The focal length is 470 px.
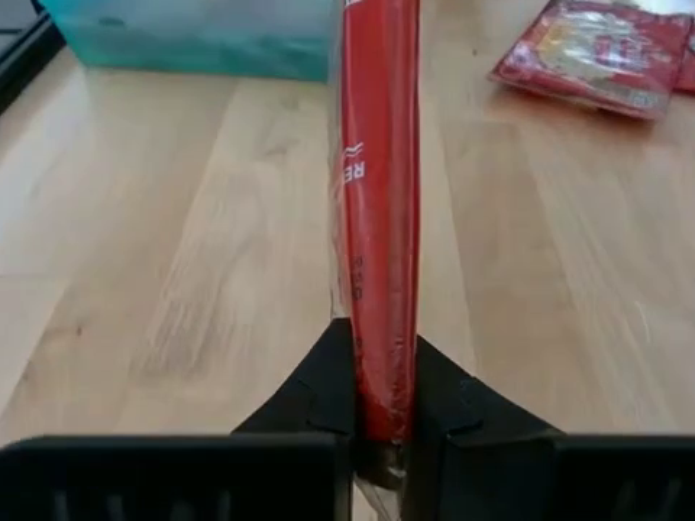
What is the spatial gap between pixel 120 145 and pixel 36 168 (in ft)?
0.165

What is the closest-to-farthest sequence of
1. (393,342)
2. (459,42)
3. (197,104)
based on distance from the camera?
(393,342), (197,104), (459,42)

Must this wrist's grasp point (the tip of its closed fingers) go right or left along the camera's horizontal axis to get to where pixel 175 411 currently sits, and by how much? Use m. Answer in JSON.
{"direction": "left", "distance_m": 0.071}

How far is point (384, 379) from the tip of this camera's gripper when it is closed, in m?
0.033

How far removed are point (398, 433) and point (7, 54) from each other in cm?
40.4

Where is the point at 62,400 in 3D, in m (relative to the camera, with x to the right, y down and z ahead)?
(-0.113, 0.055, 0.179)

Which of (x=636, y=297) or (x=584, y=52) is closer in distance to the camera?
(x=636, y=297)

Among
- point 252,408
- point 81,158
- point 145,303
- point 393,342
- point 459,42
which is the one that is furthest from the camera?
point 459,42

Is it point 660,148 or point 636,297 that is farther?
point 660,148

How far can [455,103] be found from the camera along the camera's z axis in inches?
12.45

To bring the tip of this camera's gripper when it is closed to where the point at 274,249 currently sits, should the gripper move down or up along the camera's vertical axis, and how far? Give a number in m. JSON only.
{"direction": "up", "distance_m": 0.026}

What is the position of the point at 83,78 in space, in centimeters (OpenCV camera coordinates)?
(-19.8, -13.6, 34.1)

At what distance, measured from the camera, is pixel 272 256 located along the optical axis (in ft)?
0.748

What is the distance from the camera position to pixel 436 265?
8.86 inches

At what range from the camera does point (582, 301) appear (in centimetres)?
21.2

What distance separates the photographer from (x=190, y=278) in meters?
0.219

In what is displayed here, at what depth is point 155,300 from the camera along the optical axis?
0.211 meters

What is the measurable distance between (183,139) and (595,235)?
0.241 m

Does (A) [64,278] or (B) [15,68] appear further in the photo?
(B) [15,68]

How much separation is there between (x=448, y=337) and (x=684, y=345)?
9.6 cm

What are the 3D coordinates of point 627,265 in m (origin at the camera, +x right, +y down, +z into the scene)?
(0.131, 0.002, 0.225)

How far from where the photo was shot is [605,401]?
0.595 ft

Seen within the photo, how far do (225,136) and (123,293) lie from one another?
126 millimetres

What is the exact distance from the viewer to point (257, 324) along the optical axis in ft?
0.665

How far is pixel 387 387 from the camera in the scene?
3.00 inches

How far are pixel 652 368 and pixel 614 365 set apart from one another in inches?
0.57

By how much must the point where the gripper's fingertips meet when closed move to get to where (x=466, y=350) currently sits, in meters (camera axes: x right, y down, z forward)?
(0.044, 0.017, 0.085)
